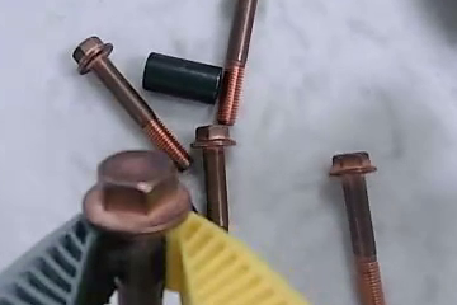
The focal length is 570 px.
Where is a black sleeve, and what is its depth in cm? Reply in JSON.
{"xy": [180, 76], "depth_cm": 26.0}
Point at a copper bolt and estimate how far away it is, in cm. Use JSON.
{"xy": [139, 284], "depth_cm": 11.6}
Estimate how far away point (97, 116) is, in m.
0.275
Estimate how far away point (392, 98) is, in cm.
26.5
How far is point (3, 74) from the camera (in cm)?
28.2
